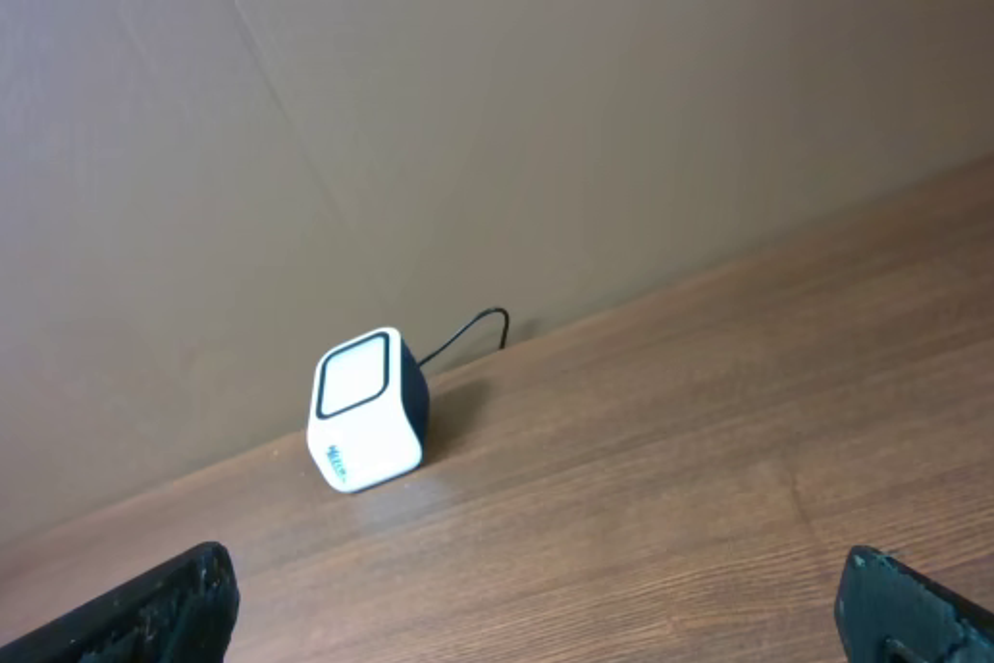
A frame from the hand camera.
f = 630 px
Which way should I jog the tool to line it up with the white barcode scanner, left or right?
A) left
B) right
A)
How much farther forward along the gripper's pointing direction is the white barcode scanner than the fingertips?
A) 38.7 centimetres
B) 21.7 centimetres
A)
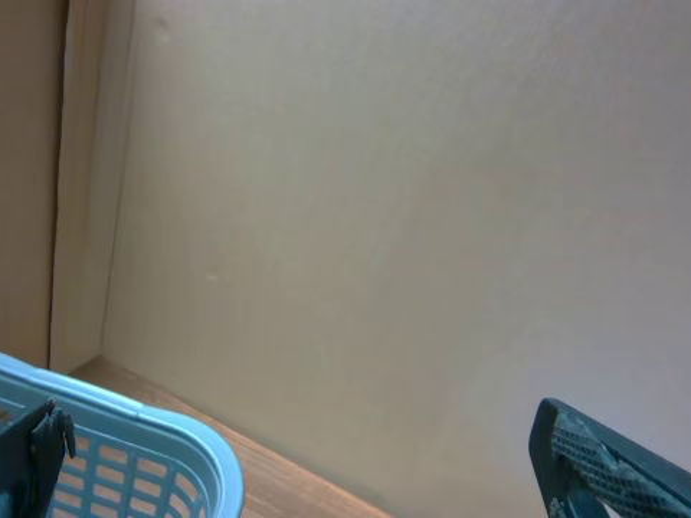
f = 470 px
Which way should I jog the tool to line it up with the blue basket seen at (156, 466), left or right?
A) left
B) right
A)
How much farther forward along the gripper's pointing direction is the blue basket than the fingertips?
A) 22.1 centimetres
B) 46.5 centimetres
A)
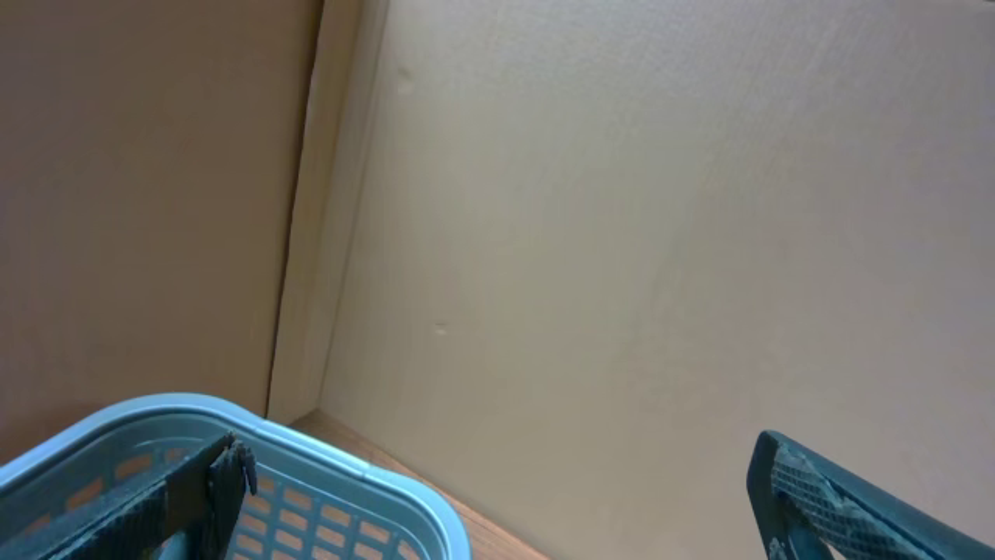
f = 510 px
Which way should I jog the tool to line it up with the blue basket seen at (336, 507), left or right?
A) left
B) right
A)
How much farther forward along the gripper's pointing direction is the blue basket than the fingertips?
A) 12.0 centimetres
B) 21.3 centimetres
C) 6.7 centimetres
B)
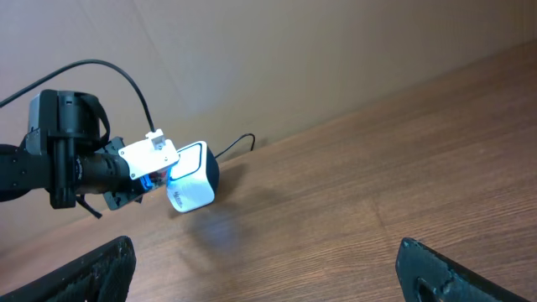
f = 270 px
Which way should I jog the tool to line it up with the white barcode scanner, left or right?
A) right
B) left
B)
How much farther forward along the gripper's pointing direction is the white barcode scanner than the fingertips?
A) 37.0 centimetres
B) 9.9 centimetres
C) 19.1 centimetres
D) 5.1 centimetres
A)
